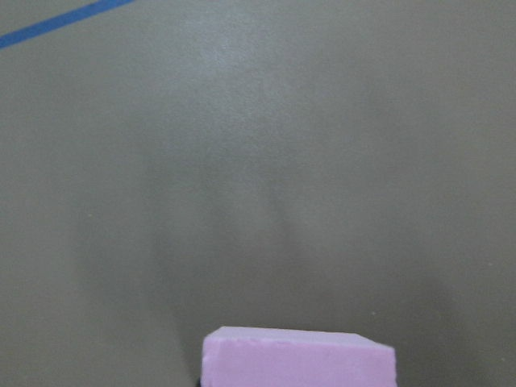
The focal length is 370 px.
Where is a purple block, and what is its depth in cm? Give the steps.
Location: (240, 356)
Edges: (202, 356), (394, 356)
Size in the image = 394 - 202 = 192 px
Actual size: about 6.6 cm
Depth = focal length * actual size / size in the image = 370 * 6.6 / 192 = 12.7 cm
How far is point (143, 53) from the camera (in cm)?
23.7
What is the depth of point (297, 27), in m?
0.236
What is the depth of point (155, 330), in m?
0.193
